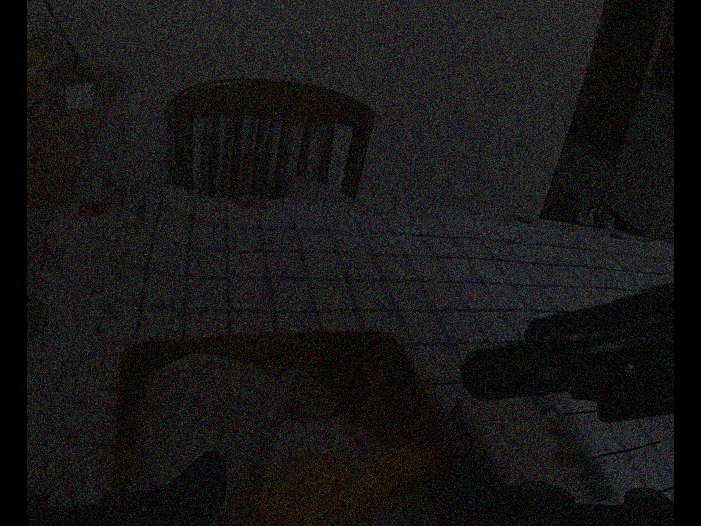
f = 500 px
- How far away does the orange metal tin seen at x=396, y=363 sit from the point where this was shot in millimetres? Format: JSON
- {"result_mm": 331}
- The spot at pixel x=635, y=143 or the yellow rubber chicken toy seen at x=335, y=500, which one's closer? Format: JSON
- {"result": "yellow rubber chicken toy seen at x=335, y=500"}
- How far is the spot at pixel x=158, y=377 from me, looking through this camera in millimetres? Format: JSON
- {"result_mm": 261}
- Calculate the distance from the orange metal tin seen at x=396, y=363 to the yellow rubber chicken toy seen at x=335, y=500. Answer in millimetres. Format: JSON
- {"result_mm": 118}
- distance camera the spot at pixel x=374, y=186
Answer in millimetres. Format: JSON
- {"result_mm": 1390}
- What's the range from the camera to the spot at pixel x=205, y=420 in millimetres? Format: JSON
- {"result_mm": 237}
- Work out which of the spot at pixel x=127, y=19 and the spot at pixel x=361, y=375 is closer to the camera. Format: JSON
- {"result": "spot at pixel x=361, y=375"}
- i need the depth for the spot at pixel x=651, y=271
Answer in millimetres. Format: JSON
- {"result_mm": 669}
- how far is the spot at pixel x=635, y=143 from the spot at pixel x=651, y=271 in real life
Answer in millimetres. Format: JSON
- {"result_mm": 2221}
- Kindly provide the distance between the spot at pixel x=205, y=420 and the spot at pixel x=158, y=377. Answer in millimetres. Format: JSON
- {"result_mm": 45}
